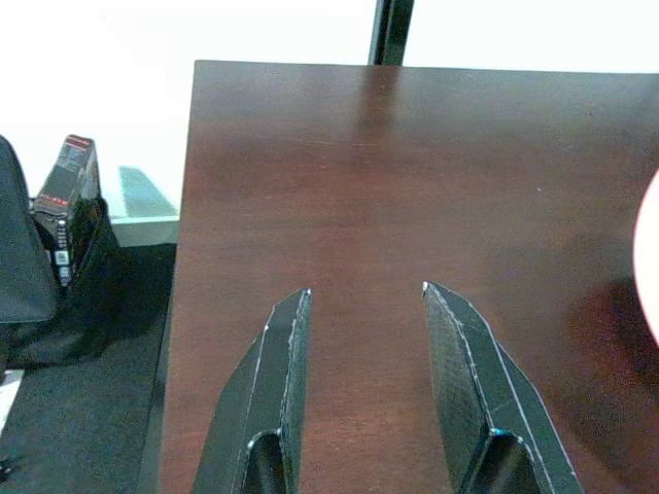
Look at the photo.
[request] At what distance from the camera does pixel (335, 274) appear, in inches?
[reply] Approx. 11.4 in
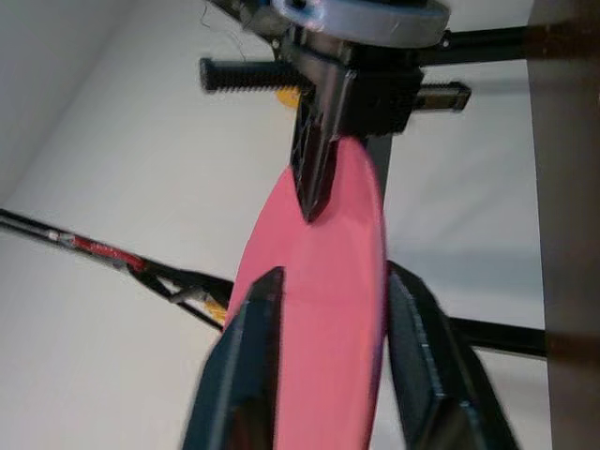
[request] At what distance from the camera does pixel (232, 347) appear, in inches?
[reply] Approx. 2.9 in
